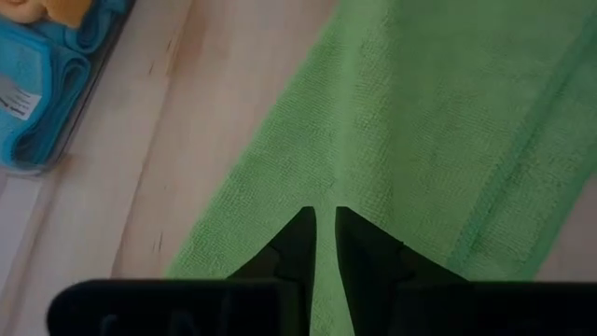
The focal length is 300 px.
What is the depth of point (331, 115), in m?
0.163
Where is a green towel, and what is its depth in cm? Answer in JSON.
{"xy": [427, 130], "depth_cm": 15.4}
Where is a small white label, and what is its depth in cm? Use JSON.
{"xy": [20, 102], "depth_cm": 21.4}
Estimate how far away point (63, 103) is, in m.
0.226
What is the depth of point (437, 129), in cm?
15.3
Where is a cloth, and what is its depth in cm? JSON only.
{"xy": [44, 70], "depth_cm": 21.2}
